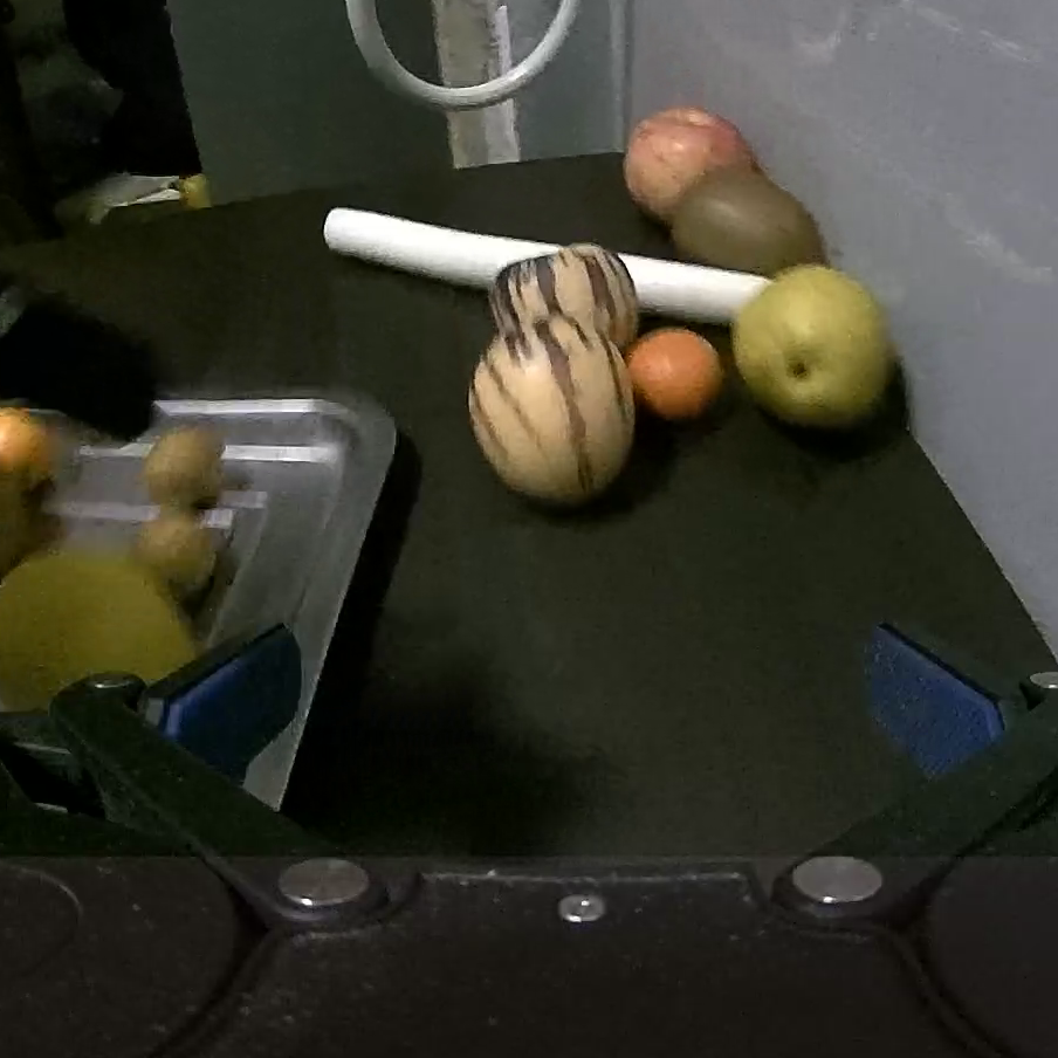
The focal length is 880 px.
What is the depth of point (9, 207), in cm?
131.6
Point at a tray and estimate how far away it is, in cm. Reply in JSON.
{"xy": [309, 459], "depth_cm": 29.8}
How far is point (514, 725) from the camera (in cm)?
21.6
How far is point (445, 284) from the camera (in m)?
0.391
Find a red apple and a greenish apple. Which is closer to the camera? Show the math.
Red apple: at (673, 148), depth: about 39.8 cm
Greenish apple: at (816, 354), depth: about 26.5 cm
Comparison: 26.5 < 39.8
Closer to the camera: greenish apple
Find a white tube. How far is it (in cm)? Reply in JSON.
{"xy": [679, 290], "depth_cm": 34.4}
